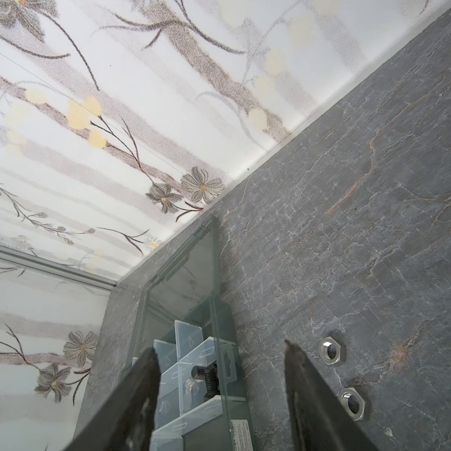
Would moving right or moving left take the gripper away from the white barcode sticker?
Left.
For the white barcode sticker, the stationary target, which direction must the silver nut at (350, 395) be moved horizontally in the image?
Left.
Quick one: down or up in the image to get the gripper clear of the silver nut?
Up.
